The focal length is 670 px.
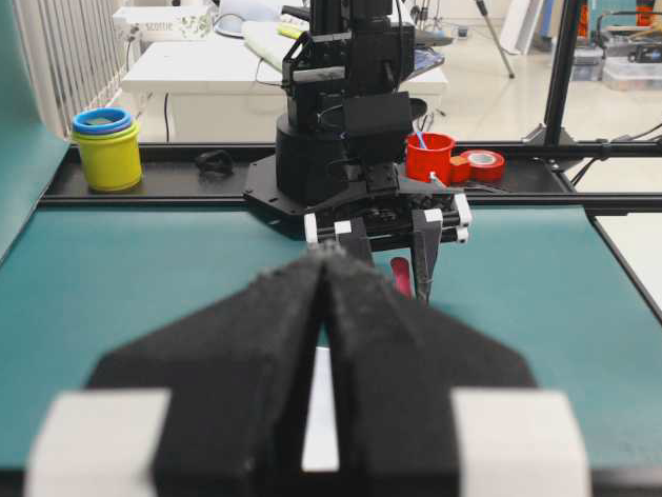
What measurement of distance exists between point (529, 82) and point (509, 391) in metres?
4.22

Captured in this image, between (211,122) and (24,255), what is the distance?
862 millimetres

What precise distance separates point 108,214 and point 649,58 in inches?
151.40

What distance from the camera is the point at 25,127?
80.2cm

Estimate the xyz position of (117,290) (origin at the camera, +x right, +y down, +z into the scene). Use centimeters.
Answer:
(-21.0, 4.1, 65.5)

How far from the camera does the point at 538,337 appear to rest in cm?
60.7

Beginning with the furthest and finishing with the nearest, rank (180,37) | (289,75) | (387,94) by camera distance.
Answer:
(180,37)
(289,75)
(387,94)

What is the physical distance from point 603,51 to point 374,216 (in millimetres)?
3831

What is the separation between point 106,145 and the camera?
80.9 centimetres

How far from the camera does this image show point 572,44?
909 mm

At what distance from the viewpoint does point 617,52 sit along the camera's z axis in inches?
152.12

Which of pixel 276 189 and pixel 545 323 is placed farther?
pixel 276 189

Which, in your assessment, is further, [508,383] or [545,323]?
[545,323]

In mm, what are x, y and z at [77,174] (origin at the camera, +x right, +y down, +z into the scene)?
(-336, -98, 880)

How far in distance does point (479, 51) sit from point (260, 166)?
382.8cm

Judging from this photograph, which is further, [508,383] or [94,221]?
[94,221]

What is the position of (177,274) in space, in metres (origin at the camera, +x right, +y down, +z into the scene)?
(-0.157, 0.026, 0.681)

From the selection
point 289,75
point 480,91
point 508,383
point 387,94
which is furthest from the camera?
point 480,91

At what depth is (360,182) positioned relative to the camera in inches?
22.28

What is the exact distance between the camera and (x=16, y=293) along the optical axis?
0.65 meters

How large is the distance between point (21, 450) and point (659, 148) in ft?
2.98

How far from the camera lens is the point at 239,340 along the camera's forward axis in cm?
7.1

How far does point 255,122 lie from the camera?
1.51 meters
